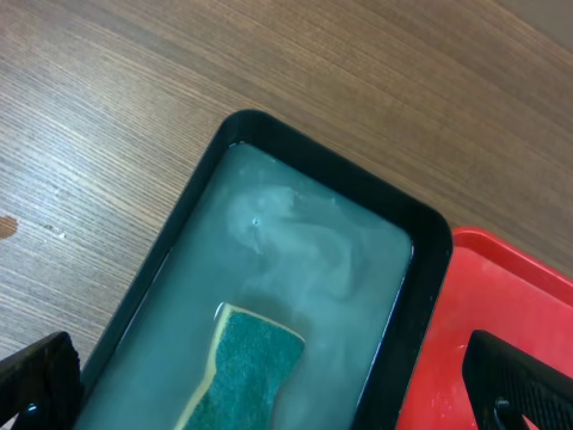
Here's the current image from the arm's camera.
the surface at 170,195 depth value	28 centimetres
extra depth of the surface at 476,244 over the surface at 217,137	7 centimetres
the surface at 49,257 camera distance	25 centimetres
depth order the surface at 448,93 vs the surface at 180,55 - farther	the surface at 448,93
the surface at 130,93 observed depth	29 centimetres
